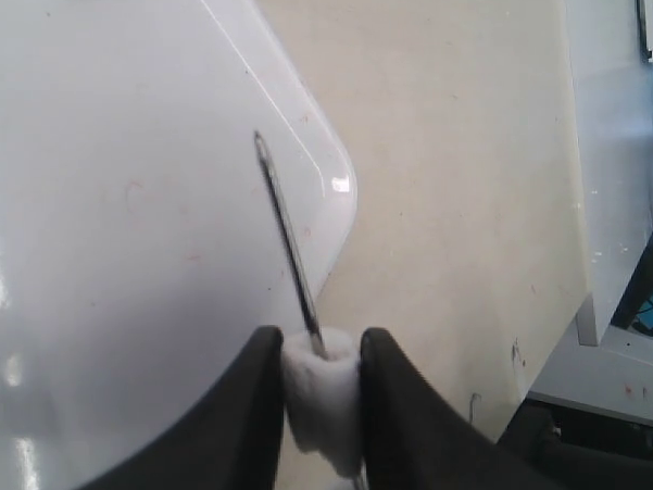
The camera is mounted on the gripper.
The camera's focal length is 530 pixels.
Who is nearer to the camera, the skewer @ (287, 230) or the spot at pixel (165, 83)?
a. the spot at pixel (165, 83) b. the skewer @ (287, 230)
a.
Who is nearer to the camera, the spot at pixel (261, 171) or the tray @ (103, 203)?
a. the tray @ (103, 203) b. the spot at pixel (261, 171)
a.
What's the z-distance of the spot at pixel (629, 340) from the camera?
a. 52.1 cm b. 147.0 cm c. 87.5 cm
b.
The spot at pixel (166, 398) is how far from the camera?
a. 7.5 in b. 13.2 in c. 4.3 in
a.
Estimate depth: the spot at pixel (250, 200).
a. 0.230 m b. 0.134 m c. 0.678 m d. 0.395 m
a.
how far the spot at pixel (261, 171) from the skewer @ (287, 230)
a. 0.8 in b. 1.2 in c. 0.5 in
b.
